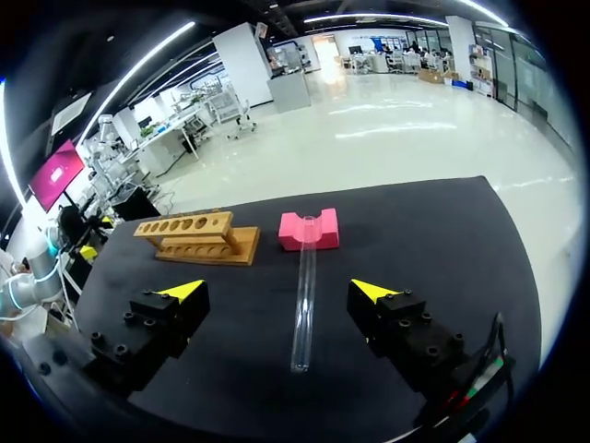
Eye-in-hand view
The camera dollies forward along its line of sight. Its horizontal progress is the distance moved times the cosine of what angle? 45°
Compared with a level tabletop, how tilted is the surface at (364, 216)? 0°
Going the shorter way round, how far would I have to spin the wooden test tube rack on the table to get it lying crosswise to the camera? 5°
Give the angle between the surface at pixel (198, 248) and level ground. 5°
